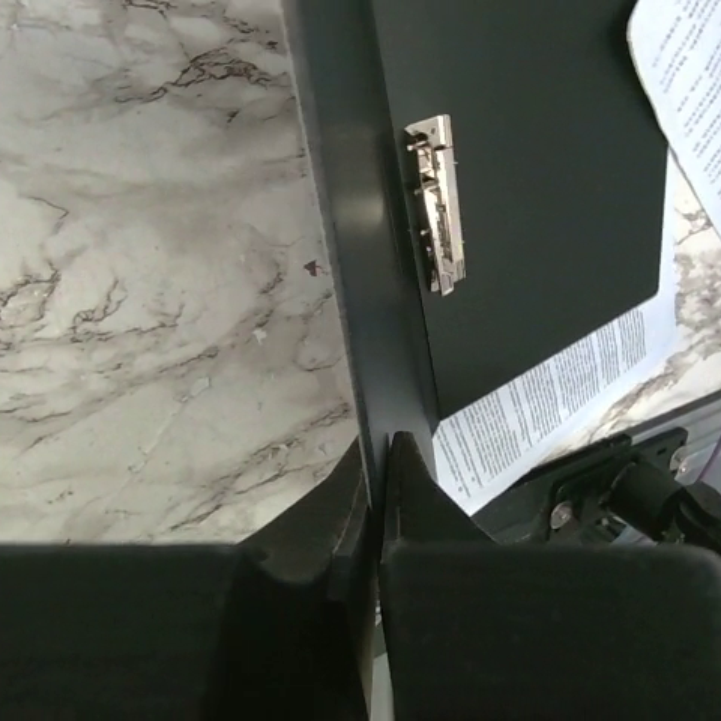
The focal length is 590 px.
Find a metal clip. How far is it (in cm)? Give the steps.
Location: (428, 135)
Edges: (427, 119), (447, 294)
Span in pixels = √((447 - 427)² + (294 - 119)²) = 176 px
Real span ≈ 10.2 cm
Distance = focal length · real span / span in pixels = 590 · 10.2 / 176 = 34.2 cm
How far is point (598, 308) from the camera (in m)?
0.475
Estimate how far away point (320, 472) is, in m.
0.385
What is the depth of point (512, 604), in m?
0.031
